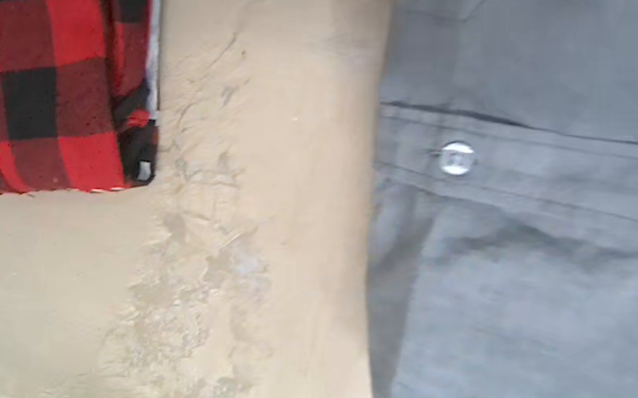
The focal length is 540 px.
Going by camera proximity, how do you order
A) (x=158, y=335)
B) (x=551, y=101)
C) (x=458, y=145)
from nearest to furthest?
(x=551, y=101), (x=458, y=145), (x=158, y=335)

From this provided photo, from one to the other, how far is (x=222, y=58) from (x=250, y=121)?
0.121 ft

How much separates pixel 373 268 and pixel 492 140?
7.5 centimetres

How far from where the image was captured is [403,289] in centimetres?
23.0

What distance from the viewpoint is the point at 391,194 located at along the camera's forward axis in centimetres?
24.2

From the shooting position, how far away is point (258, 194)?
1.004ft

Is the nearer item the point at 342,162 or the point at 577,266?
the point at 577,266

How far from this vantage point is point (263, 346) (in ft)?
1.036

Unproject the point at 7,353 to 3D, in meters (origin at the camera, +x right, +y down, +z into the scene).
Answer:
(-0.236, 0.109, 0.378)

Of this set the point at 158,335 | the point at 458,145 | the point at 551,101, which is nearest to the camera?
the point at 551,101

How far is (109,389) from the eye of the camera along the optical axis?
353mm

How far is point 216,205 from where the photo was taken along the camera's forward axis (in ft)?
1.030

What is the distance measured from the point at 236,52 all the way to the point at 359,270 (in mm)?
130

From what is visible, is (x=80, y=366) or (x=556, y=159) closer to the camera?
(x=556, y=159)

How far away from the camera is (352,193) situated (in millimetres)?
291

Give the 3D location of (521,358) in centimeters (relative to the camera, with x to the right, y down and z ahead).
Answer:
(7.4, 5.6, 21.4)

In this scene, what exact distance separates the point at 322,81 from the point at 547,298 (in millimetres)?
145

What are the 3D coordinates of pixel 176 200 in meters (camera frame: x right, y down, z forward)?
(-0.089, 0.001, 0.322)

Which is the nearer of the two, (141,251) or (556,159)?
(556,159)

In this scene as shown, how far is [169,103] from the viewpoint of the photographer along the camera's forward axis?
31.6cm

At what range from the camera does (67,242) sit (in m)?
0.350

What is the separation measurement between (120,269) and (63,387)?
10.3cm
